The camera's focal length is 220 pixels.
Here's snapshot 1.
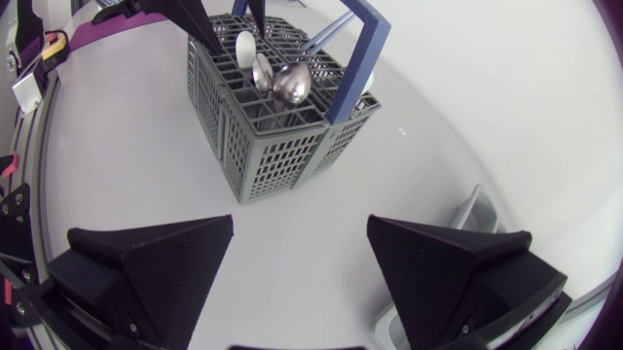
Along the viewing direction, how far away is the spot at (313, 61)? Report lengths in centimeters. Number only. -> 23.0
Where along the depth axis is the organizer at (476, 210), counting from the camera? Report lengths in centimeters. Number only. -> 34.4
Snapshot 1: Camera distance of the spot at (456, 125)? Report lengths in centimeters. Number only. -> 55.3
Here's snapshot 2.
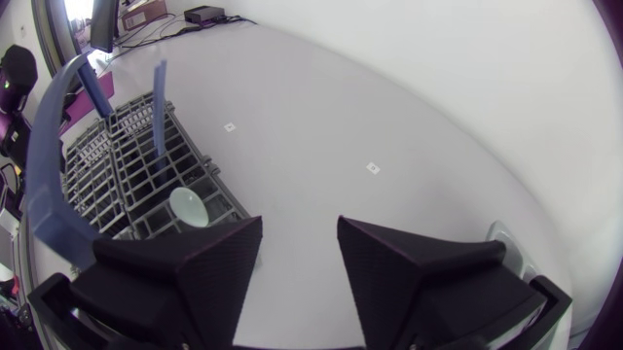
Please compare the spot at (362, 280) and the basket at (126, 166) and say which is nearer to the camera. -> spot at (362, 280)
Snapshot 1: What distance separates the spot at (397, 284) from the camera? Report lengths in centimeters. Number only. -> 7.2
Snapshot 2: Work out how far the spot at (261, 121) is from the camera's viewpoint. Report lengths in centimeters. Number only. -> 35.9
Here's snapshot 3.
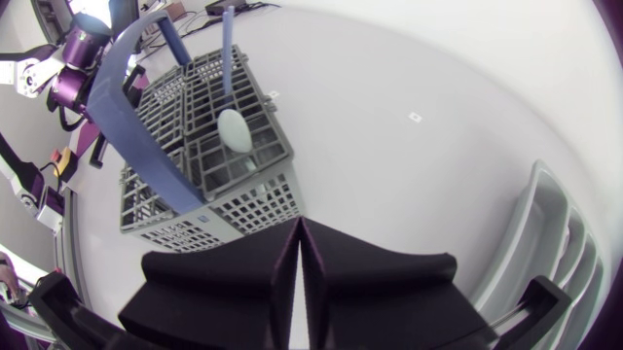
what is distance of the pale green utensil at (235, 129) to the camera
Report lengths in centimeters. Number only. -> 13.5
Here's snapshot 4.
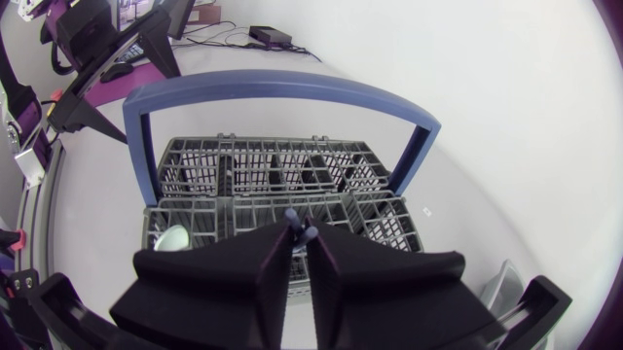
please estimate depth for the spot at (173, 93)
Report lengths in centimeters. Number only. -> 8.5
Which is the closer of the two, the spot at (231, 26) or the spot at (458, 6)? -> spot at (458, 6)
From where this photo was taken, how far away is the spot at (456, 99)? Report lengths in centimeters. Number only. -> 48.5
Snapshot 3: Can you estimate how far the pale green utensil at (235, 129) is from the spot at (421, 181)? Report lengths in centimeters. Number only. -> 21.8
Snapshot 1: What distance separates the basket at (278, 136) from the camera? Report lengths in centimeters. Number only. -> 15.7
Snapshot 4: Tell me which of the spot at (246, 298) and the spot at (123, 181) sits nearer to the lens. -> spot at (246, 298)
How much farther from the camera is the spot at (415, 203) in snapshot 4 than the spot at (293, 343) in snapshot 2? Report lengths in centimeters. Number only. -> 20.7
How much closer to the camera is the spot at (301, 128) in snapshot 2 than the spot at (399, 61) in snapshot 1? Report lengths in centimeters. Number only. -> 26.6
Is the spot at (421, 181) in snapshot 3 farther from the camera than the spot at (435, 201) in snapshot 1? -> No.
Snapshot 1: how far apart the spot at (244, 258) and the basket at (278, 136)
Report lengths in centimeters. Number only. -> 13.0
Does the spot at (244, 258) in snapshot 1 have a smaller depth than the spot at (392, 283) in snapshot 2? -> No.
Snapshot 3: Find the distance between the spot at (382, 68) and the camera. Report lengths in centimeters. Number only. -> 37.6
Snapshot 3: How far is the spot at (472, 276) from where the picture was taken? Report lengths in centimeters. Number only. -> 16.4
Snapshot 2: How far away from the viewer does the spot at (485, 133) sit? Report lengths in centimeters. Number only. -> 36.8
